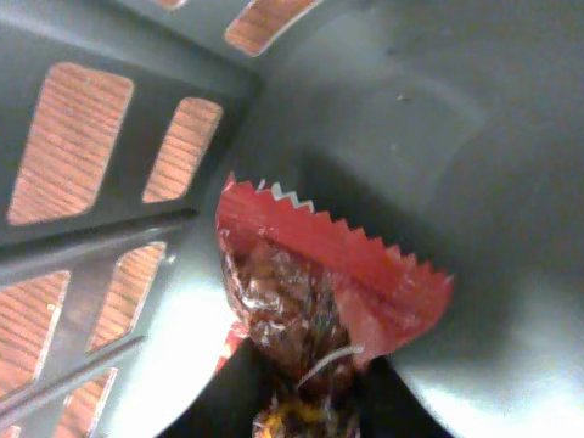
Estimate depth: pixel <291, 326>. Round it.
Around 8 centimeters
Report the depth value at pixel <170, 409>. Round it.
Around 12 centimeters
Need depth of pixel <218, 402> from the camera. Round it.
Around 6 centimeters
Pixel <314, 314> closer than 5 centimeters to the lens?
Nope
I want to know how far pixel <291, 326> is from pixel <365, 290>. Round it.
Around 2 centimeters
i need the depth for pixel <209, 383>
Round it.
Around 7 centimeters
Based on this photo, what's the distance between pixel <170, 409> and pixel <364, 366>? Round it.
Around 8 centimeters
